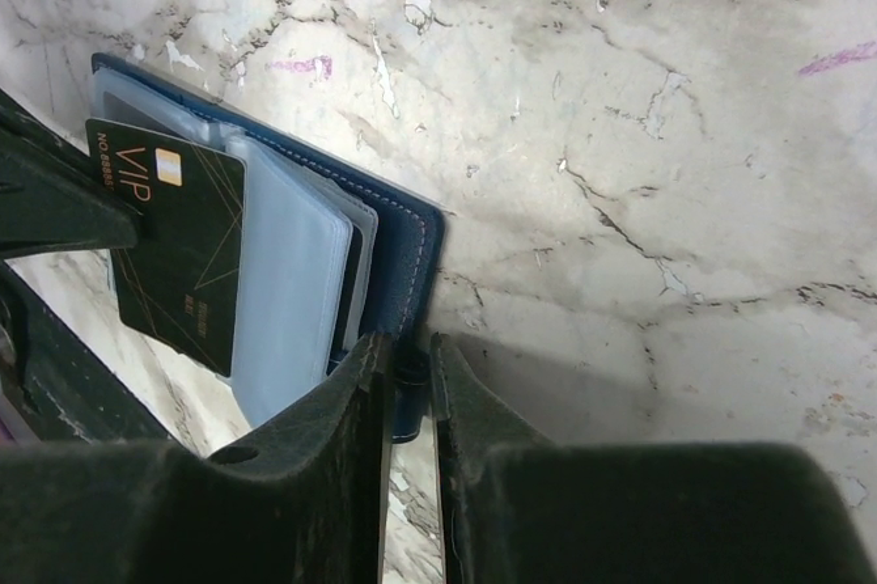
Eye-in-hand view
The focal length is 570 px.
[request] If x increases rightward in the image, is the image x of the wallet seen at (340,233) minus the image x of the black VIP credit card seen at (172,177) negative or positive? Return JSON.
[reply] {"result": "positive"}
[request] Which side of the wallet seen at (340,233), left or right as the camera sees it, would you poke so that it slides farther from the black VIP credit card seen at (172,177)? Return JSON.
[reply] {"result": "left"}
